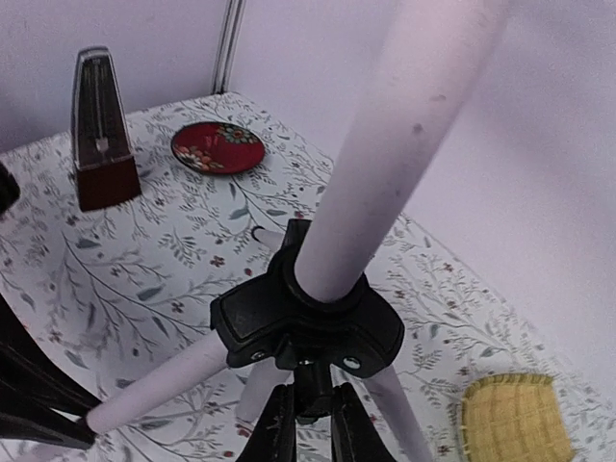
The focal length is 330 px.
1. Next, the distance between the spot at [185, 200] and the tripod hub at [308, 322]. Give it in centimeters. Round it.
The straight-line distance between the spot at [185, 200] and the tripod hub at [308, 322] is 39 cm.
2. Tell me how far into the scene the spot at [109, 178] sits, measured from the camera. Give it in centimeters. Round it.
The distance between the lens and the spot at [109, 178] is 36 cm.
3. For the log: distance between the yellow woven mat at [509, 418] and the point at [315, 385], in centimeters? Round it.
The yellow woven mat at [509, 418] and the point at [315, 385] sit about 39 cm from each other.
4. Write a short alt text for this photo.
A black hub with pale tubes stands over a floral-patterned surface, with a red dish and a metal grater-like object behind it.
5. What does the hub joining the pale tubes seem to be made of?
It seems to be made of black plastic.
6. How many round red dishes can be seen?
Just one.
